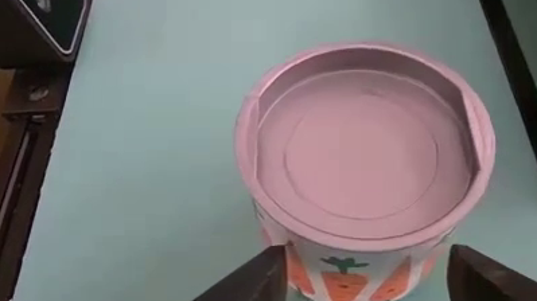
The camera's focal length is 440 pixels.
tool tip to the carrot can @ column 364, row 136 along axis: 0.021 meters
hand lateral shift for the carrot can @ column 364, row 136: left: 0.003 meters
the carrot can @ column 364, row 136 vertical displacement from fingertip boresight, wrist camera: up: 0.029 meters
